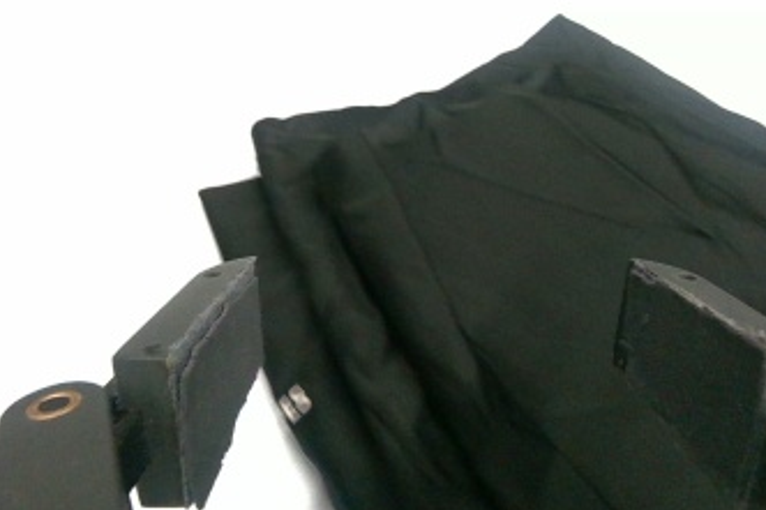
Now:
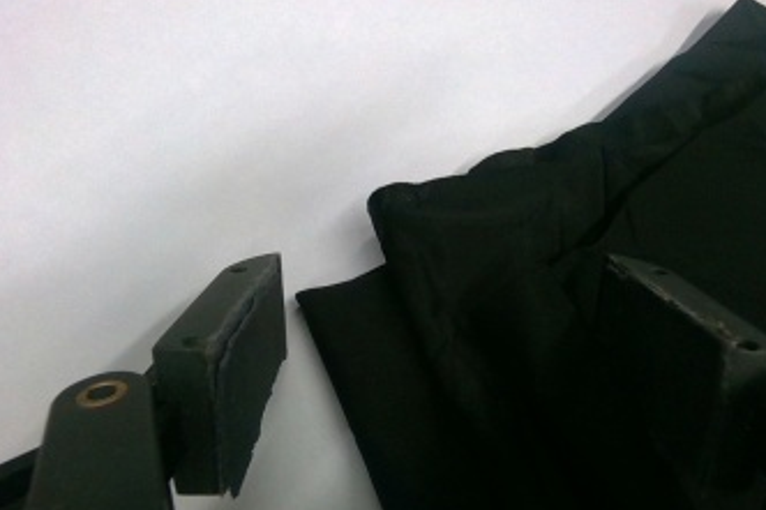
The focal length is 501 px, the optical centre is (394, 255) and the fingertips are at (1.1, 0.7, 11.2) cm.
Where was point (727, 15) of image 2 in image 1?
[545, 27]
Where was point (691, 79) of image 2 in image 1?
[508, 66]
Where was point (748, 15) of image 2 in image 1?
[559, 27]
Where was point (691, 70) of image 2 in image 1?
[510, 61]
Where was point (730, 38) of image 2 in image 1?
[543, 41]
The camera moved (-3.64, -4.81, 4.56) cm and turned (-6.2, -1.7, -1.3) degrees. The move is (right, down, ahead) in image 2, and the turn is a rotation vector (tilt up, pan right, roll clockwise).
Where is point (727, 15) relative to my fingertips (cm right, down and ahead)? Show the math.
Match in image 1: (545, 27)
Lens distortion: small
With the camera's turn undone = (545, 27) rotated by (6.2, 1.7, 1.3) degrees = (577, -41)
Shift in x = 577 - 727 = -150 px
Pixels from centre = 577 - 394 = 183 px
Depth = (focal length * move right - pixels from centre * move ahead) / shift = (501 * (-3.64) - 183 * 4.56) / (-150) = (-1823.64 - 834.48) / (-150) = -2658.12 / (-150) = 17.7 cm
Right of the camera: about 11.9 cm
Down from the camera: about -8.6 cm
From the fingertips = (right, down, depth) - fingertips = (11.9, -8.6, 17.7) - (1.1, 0.7, 11.2) = (10.8, -9.3, 6.5) cm
Between the fingers? no
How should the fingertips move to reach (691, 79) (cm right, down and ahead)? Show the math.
Match in image 1: (508, 66)
Lens distortion: small
With the camera's turn undone = (508, 66) rotated by (6.2, 1.7, 1.3) degrees = (535, 2)
Shift in x = 535 - 691 = -156 px
Pixels from centre = 535 - 394 = 141 px
Depth = (focal length * move right - pixels from centre * move ahead) / shift = (501 * (-3.64) - 141 * 4.56) / (-156) = (-1823.64 - 642.96) / (-156) = -2466.6 / (-156) = 15.8 cm
Right of the camera = (x - centre x) * depth / focal length = (691 - 394) * 15.8 / 501 = 9.4 cm
Down from the camera = (y - centre y) * depth / focal length = (79 - 255) * 15.8 / 501 = -5.6 cm
From the fingertips = (right, down, depth) - fingertips = (9.4, -5.6, 15.8) - (1.1, 0.7, 11.2) = (8.3, -6.3, 4.6) cm
Between the fingers? no
